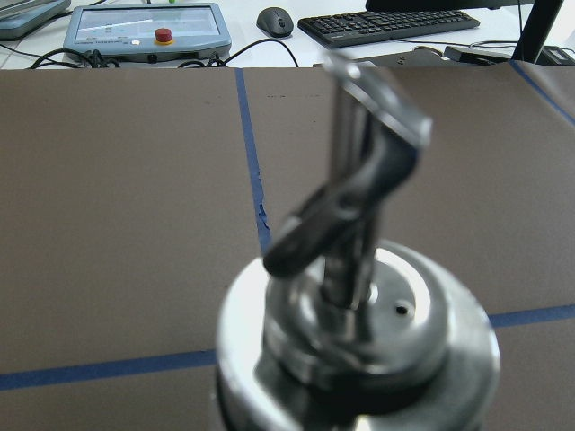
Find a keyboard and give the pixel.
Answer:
[394,26]

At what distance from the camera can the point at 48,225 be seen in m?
0.32

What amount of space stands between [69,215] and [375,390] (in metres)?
0.29

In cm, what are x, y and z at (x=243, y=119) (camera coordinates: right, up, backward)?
(-4.9, 10.4, -45.8)

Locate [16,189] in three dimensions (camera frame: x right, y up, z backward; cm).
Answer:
(-23.0, 2.1, -35.1)

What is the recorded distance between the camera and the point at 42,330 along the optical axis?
0.26 m

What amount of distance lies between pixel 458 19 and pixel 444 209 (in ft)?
2.75

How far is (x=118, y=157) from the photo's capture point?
0.39m

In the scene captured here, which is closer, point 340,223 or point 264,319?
point 340,223

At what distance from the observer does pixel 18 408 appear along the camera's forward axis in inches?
8.91

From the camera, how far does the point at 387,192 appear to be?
0.405 feet

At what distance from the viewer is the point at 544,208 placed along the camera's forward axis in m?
0.39

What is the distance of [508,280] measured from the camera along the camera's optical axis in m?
0.32

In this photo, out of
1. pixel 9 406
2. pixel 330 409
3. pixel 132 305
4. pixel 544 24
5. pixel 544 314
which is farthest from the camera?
pixel 544 24

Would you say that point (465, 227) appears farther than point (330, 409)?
Yes

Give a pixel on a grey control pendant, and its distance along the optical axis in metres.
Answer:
(143, 26), 0.813 metres

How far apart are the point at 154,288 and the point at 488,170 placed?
340 millimetres

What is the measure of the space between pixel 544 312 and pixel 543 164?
203 mm

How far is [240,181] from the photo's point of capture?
38.1 cm
